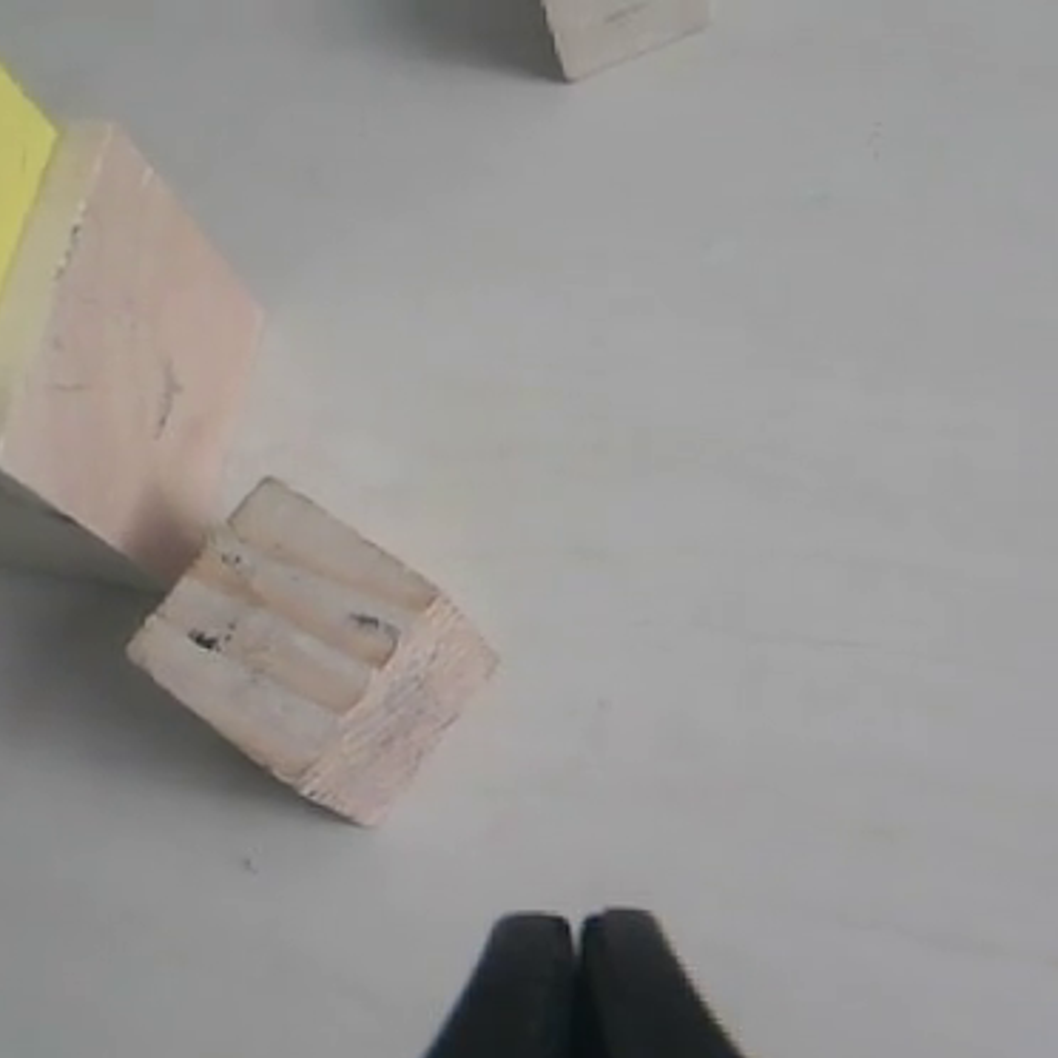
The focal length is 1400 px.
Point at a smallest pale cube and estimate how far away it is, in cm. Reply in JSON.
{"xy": [325, 655], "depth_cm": 28.4}
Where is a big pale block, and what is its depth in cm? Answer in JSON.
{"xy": [72, 462], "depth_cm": 30.0}
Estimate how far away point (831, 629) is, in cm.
31.4
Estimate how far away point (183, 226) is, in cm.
32.7
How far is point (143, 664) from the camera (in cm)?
29.3
